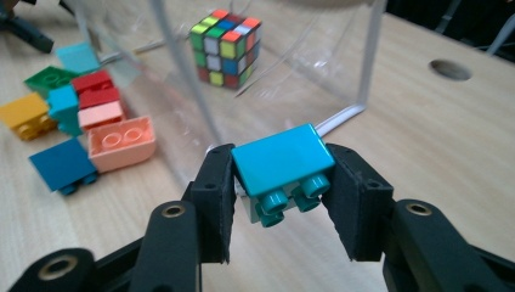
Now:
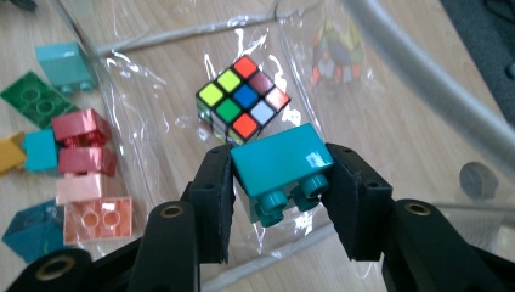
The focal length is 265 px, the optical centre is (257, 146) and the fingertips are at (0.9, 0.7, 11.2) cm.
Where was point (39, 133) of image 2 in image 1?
[61, 88]
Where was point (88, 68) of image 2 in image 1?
[96, 58]
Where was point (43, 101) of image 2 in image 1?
[62, 79]
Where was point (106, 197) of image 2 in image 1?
[125, 119]
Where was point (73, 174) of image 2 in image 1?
[93, 106]
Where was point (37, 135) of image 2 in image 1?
[59, 90]
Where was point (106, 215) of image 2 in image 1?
[127, 133]
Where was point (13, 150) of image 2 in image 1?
[39, 101]
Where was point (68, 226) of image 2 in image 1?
[93, 144]
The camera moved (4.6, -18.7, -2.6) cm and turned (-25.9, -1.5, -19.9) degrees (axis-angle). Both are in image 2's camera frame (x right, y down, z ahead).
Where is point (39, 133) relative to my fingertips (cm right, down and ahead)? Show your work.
In image 1: (61, 88)
Lens distortion: small
Without the rotation = (61, 88) rotated by (25.9, 1.5, 19.9) degrees = (76, -149)
Parallax in y = -149 − 133 = -282 px
Pixels from centre = -149 − 146 = -295 px
Depth = (focal length × move down − pixels from centre × move ahead) / parallax = (265 × (-18.7) − (-295) × (-2.6)) / (-282) = (-4955.5 − 767) / (-282) = -5722.5 / (-282) = 20.3 cm
Right of the camera ≈ -16.9 cm
Down from the camera ≈ -1.0 cm
Offset = (right, down, depth) − fingertips = (-16.9, -1.0, 20.3) − (0.9, 0.7, 11.2) = (-17.8, -1.7, 9.1) cm
If I closed now, would that point be between the fingertips? no
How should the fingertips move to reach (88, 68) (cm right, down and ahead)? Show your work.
In image 1: (96, 58)
Lens distortion: small
Without the rotation = (96, 58) rotated by (25.9, 1.5, 19.9) degrees = (124, -185)
Parallax in y = -185 − 68 = -253 px
Pixels from centre = -185 − 146 = -331 px
Depth = (focal length × move down − pixels from centre × move ahead) / parallax = (265 × (-18.7) − (-331) × (-2.6)) / (-253) = (-4955.5 − 860.6) / (-253) = -5816.1 / (-253) = 23.0 cm
Right of the camera = (x − centre x) × depth / focal length = (88 − 257) × 23.0 / 265 = -14.7 cm
Down from the camera = (y − centre y) × depth / focal length = (68 − 146) × 23.0 / 265 = -6.8 cm
Offset = (right, down, depth) − fingertips = (-14.7, -6.8, 23.0) − (0.9, 0.7, 11.2) = (-15.6, -7.5, 11.8) cm
If I closed now, would that point be between the fingertips? no
